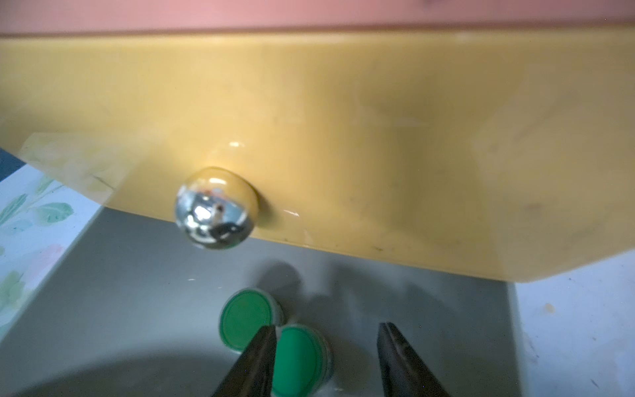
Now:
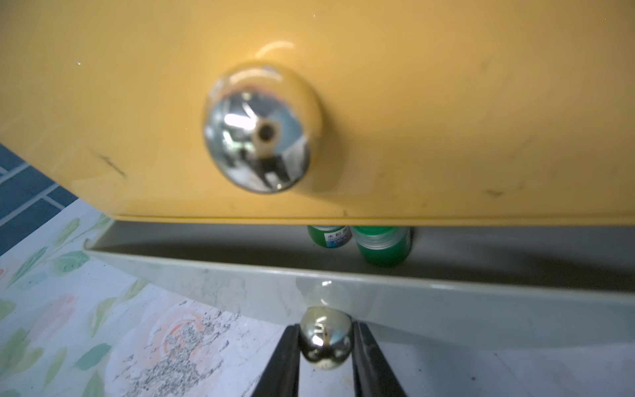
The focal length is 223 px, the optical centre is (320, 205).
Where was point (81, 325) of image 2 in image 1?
hidden
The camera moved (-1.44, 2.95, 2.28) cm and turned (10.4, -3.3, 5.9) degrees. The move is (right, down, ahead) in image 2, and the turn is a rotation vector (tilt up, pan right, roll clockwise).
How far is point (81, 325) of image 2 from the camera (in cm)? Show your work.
In image 1: hidden, so can't triangulate
Estimated depth ~ 19.5 cm
